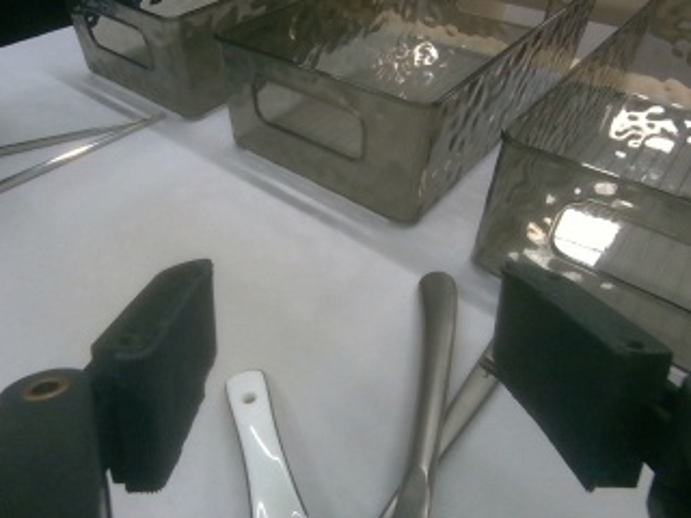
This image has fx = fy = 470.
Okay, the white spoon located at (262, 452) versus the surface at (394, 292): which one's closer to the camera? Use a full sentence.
Of the two, the white spoon located at (262, 452) and the surface at (394, 292), the one nearest the camera is the white spoon located at (262, 452).
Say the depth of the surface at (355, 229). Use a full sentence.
Measured from the camera, the surface at (355, 229) is 27.5 centimeters away.
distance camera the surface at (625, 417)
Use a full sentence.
Measured from the camera, the surface at (625, 417) is 7.3 centimeters away.
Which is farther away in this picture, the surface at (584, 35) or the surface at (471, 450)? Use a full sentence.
Between the surface at (584, 35) and the surface at (471, 450), the one lying at greater depth is the surface at (584, 35).
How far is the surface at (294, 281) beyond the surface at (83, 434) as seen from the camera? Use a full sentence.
Behind the surface at (83, 434), at a greater camera distance, sits the surface at (294, 281), by 19.5 centimeters.
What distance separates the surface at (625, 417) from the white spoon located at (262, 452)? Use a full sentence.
The real-world distance between the surface at (625, 417) and the white spoon located at (262, 452) is approximately 13.6 centimeters.
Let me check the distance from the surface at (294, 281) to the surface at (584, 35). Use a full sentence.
The 3D distance between the surface at (294, 281) and the surface at (584, 35) comes to 34.5 centimeters.
